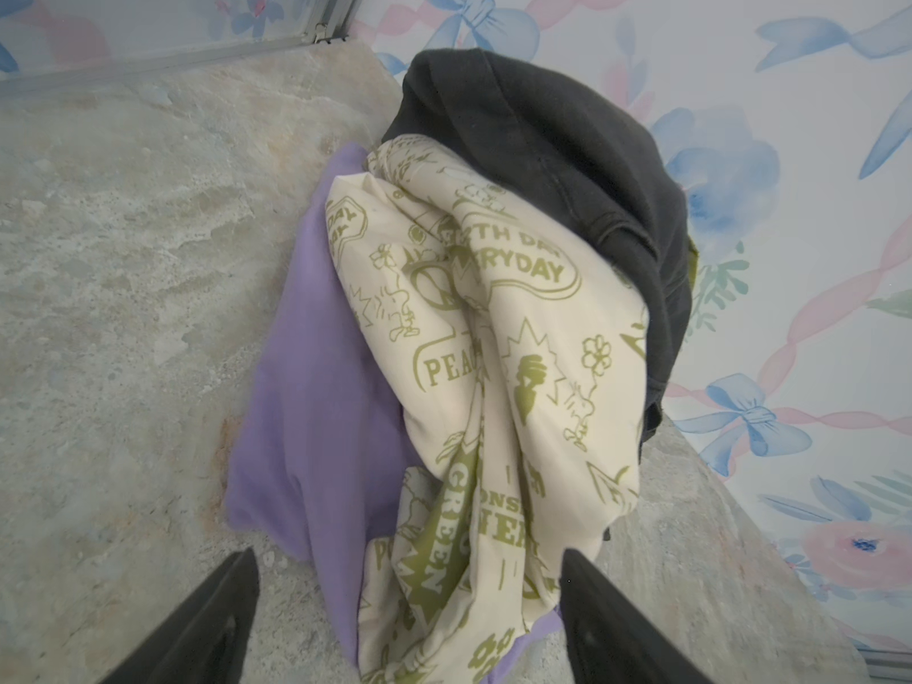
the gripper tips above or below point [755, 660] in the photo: above
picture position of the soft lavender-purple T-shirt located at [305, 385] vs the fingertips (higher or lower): higher
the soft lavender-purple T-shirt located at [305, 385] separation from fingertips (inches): 4.1
